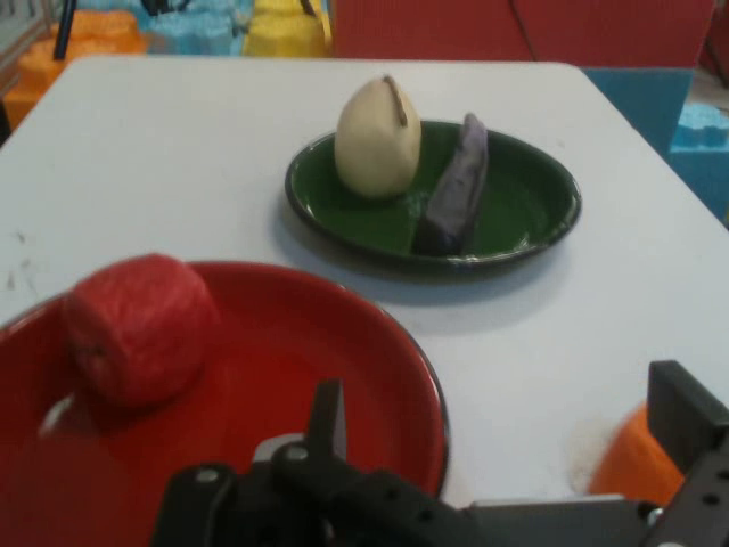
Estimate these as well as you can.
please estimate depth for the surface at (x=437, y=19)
1045 millimetres

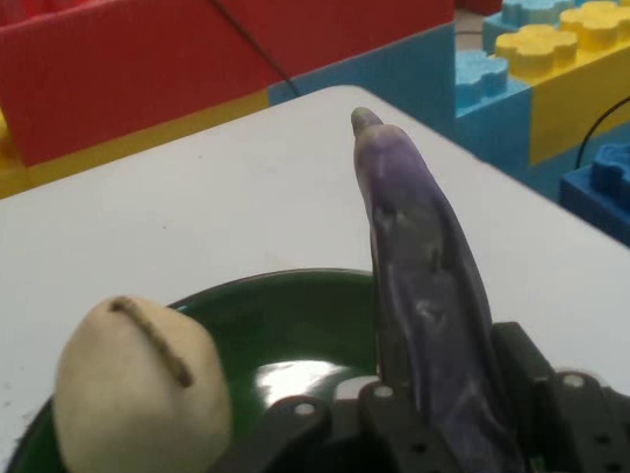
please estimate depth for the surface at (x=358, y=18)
900 millimetres

